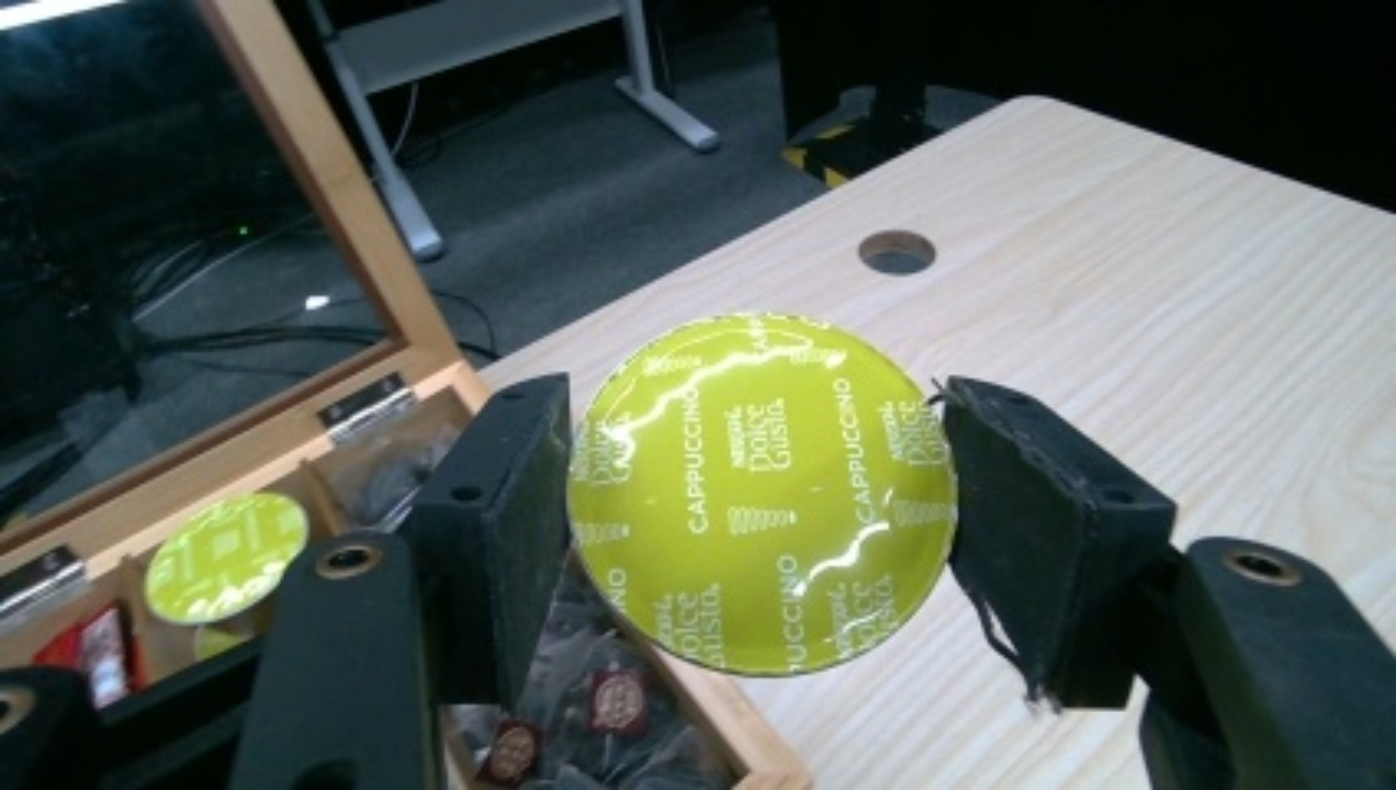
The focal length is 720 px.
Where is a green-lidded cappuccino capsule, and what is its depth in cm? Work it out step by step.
Location: (762, 475)
Edges: (571, 495), (953, 495)
Span in pixels = 953 - 571 = 382 px
Physical span ~ 4.5 cm
Distance from the camera = focal length * physical span / span in pixels = 720 * 4.5 / 382 = 8.5 cm
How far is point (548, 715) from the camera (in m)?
0.242
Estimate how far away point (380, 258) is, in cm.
30.6
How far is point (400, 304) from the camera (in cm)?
31.4
